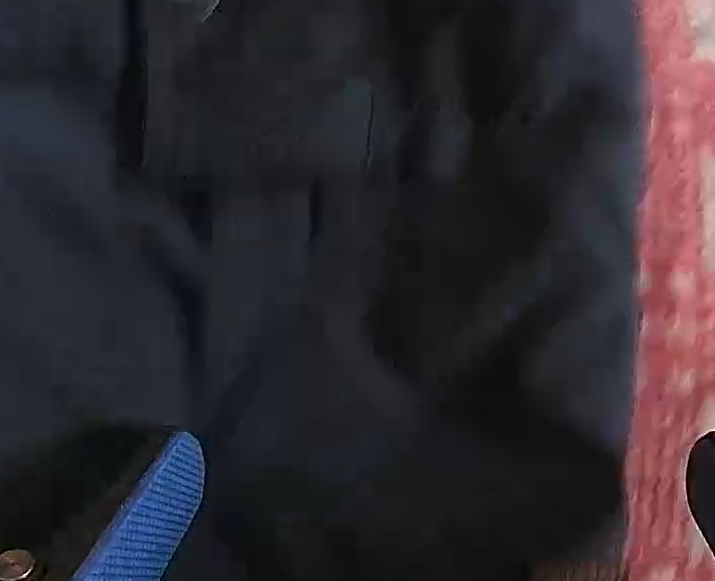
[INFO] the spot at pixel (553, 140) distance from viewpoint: 0.15 m
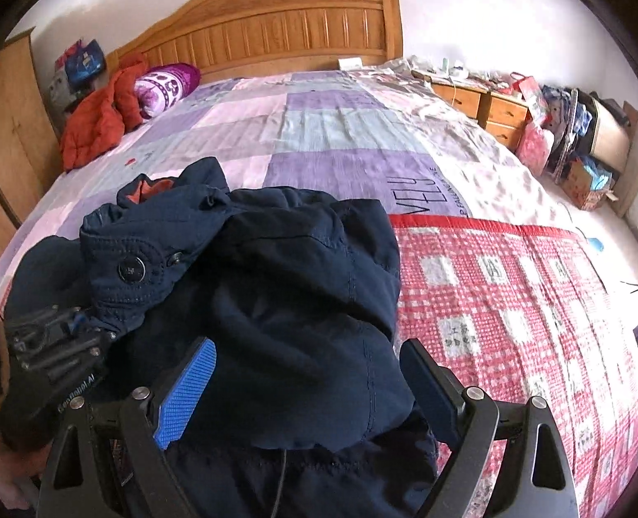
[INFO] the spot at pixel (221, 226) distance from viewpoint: 0.18 m
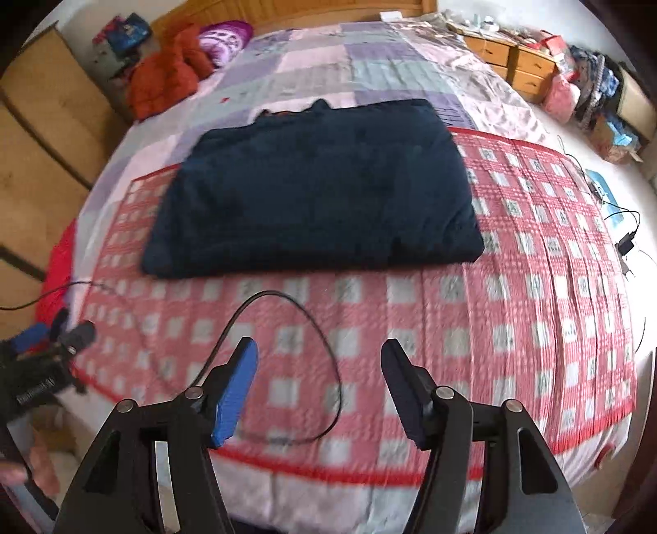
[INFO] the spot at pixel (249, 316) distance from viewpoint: 0.36 m
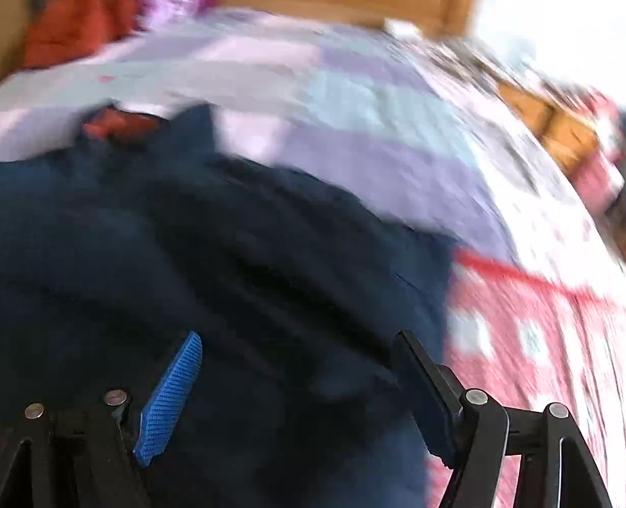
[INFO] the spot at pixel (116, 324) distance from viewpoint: 0.16 m
